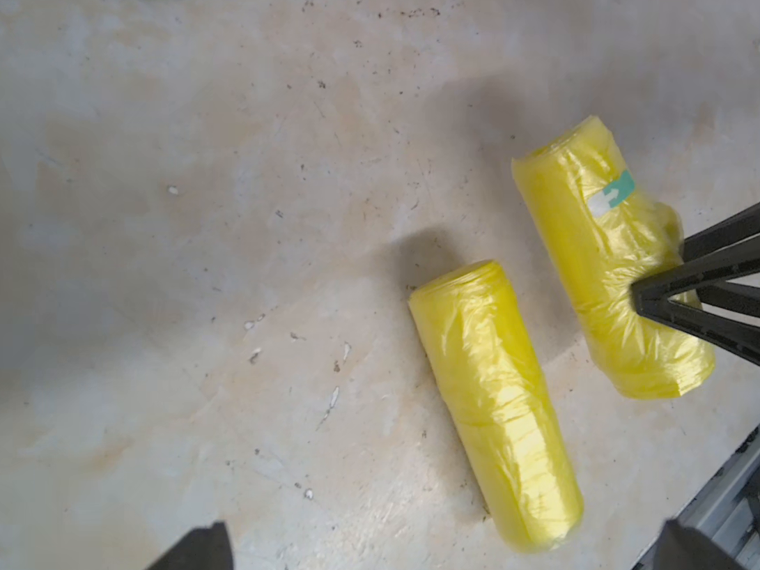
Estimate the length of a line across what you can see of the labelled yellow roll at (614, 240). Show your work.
Real span ≈ 13.4 cm
Edges: (567, 132), (683, 395)
Span in pixels = √((683 - 567)² + (395 - 132)²) = 287 px
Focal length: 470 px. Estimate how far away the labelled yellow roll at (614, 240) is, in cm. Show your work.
Distance from the camera = focal length · real span / span in pixels = 470 · 13.4 / 287 = 21.9 cm
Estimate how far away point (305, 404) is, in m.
0.221
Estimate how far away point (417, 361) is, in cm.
25.2
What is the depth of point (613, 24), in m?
0.365
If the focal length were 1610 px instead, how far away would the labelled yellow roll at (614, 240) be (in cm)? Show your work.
Distance from the camera = focal length · real span / span in pixels = 1610 · 13.4 / 287 = 75.2 cm
